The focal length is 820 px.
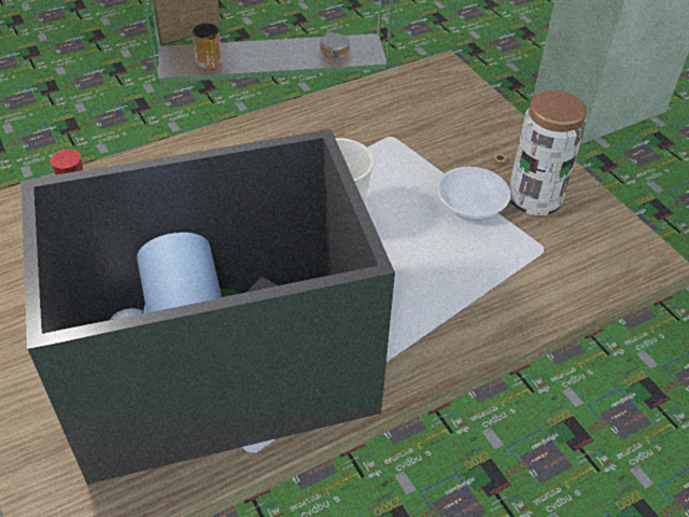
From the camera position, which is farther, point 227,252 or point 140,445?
point 227,252

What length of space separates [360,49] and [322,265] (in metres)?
1.60

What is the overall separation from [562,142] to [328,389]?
41.5 centimetres

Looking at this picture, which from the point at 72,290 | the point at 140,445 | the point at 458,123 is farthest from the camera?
the point at 458,123

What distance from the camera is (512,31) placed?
8.314 ft

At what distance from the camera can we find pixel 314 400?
79.9cm

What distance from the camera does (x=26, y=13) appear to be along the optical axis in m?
2.55

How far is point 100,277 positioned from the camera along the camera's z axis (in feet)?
2.83

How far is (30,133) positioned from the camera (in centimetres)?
215.4

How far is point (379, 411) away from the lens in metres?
0.85

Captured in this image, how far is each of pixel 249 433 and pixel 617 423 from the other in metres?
1.01

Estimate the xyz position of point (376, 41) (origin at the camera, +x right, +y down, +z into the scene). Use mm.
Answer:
(95, -649, 2454)

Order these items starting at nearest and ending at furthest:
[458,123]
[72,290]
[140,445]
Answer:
1. [140,445]
2. [72,290]
3. [458,123]

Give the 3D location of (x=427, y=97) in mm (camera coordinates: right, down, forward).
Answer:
(125, -241, 1230)

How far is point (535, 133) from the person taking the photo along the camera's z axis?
0.97 meters

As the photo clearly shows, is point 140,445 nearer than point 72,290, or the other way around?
point 140,445

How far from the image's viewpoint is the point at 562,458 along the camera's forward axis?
1.54 m

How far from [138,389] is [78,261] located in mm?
195

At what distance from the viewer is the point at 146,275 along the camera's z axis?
779mm

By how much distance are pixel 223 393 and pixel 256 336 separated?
0.267 feet

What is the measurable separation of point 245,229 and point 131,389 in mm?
235

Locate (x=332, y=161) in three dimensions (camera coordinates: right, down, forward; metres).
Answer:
(-0.012, -0.094, 0.795)
